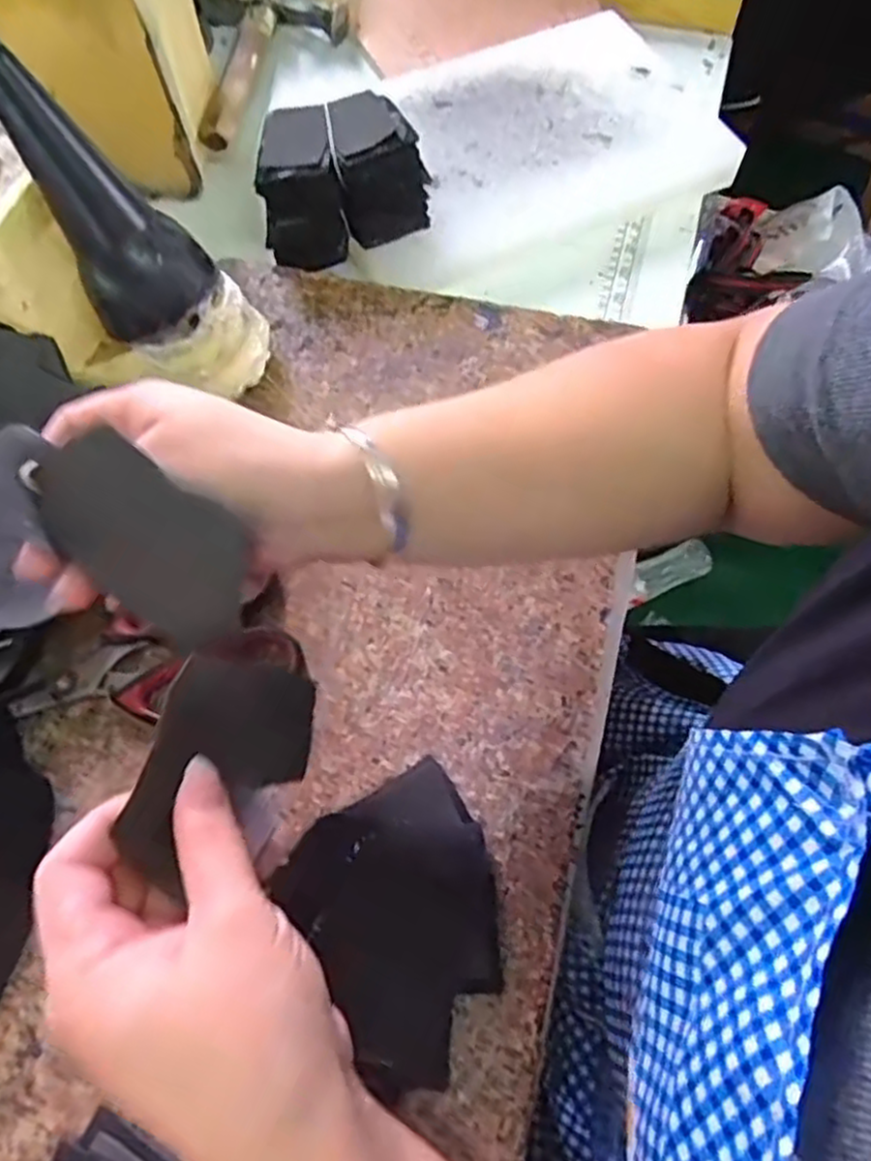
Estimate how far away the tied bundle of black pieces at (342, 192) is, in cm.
49.4
